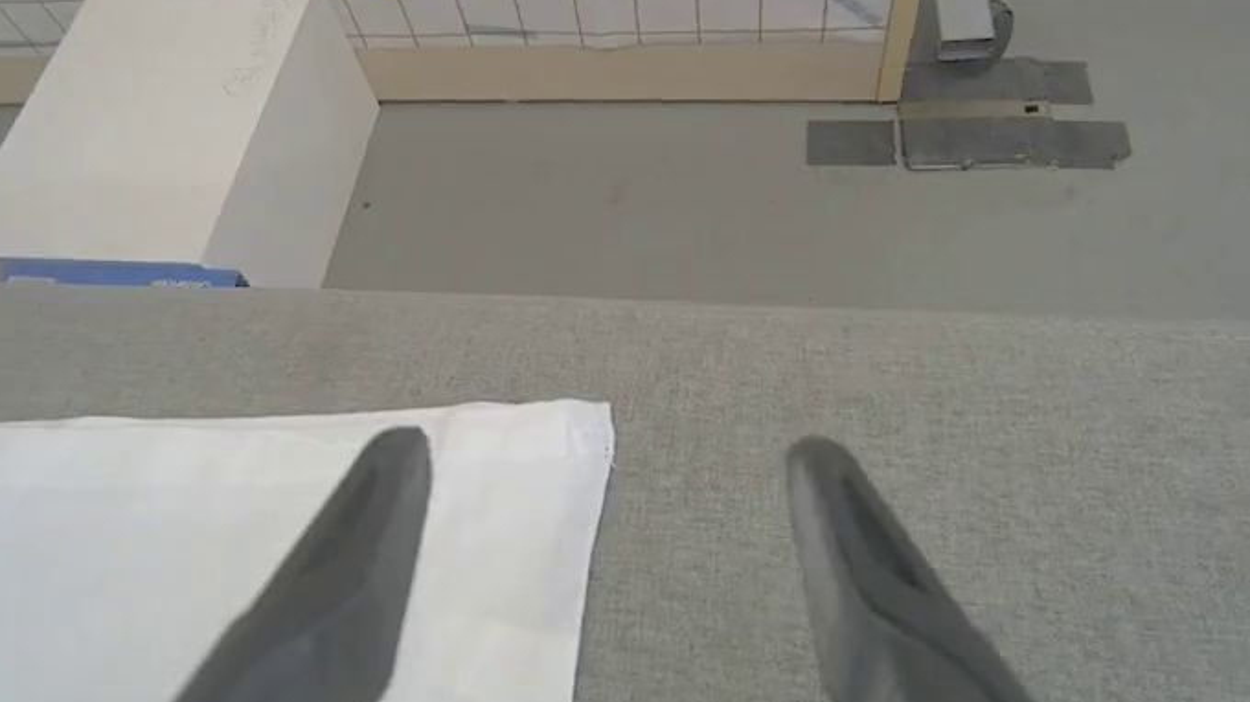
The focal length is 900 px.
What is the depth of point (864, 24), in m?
0.67
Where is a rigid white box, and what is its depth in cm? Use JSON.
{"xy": [171, 158], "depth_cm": 65.3}
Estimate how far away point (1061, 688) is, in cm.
20.5
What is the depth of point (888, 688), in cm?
7.8
